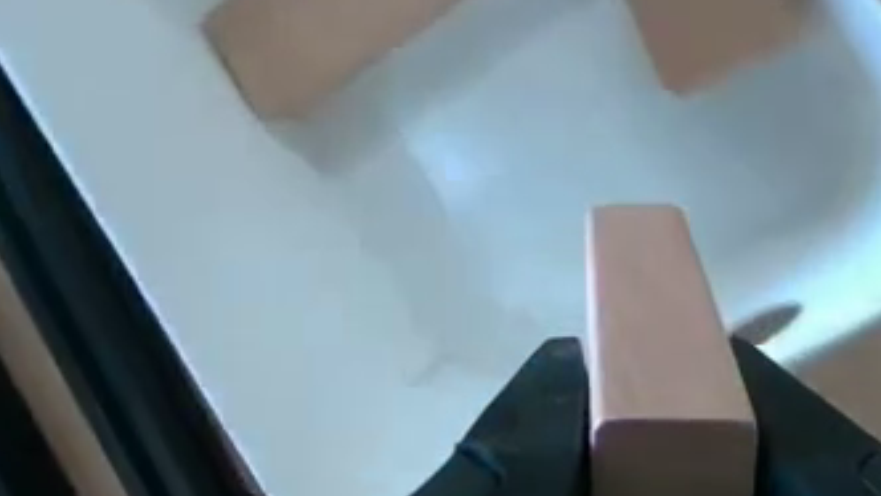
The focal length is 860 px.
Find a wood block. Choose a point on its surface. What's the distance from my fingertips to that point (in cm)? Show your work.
Where the fingertips would meet: pixel (648, 387), depth ≈ 11.0 cm
Wood block: pixel (662, 425), depth ≈ 7.5 cm
Ahead = object depth − fingertip depth = 7.5 − 11.0 = -3.5 cm
Right of the fingertips ≈ -0.2 cm
Down from the fingertips ≈ -0.3 cm
Straight-line distance = √(ahead² + right² + down²) = √((-3.5)² + (-0.2)² + (-0.3)²) = 3.5 cm
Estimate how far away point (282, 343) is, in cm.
18.4
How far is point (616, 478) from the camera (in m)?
0.076
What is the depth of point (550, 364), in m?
0.097
